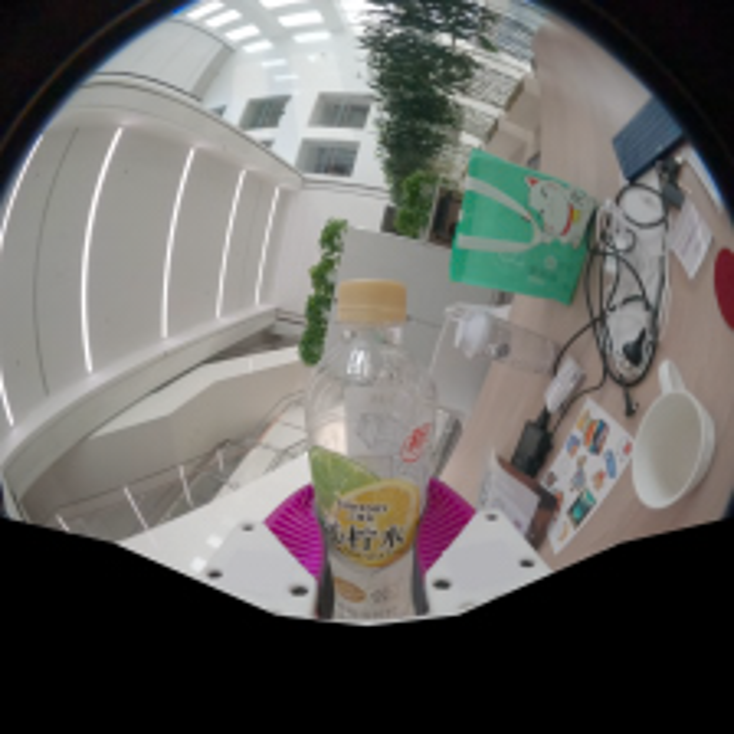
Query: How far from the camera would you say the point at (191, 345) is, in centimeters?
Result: 569.9cm
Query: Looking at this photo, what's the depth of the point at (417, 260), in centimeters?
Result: 265.9cm
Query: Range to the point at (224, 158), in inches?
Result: 180.8in
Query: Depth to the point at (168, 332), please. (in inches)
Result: 211.5in
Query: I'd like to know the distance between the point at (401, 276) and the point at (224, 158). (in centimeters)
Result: 558.7cm
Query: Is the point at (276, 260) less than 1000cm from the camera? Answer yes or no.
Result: yes
